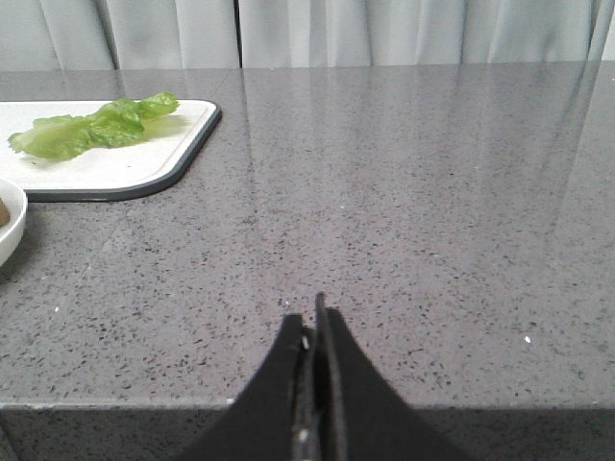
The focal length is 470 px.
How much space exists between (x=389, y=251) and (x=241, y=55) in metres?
0.566

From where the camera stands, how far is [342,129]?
476 millimetres

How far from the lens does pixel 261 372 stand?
0.281ft

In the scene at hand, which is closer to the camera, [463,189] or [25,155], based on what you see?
[463,189]

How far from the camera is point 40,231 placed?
1.009ft

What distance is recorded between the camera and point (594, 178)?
1.179 feet

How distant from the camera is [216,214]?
12.71 inches

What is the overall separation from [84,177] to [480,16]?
0.606 metres

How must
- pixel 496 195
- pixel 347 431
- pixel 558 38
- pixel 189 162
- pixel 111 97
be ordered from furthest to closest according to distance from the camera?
pixel 558 38
pixel 111 97
pixel 189 162
pixel 496 195
pixel 347 431

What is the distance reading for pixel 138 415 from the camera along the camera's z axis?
0.187m

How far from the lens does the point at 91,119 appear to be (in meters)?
0.437

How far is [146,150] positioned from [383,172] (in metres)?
0.207

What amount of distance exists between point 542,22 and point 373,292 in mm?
647

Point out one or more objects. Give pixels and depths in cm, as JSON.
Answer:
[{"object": "white cutting board", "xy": [125, 163], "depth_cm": 39.1}, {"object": "green ruffled lettuce", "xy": [92, 127], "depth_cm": 43.1}]

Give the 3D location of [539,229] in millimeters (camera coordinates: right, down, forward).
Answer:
(146, 6, 296)

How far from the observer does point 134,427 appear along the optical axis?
7.46 inches

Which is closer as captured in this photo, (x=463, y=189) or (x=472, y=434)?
(x=472, y=434)

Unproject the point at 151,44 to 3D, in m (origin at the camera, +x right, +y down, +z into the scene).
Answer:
(-0.237, -0.271, 0.739)
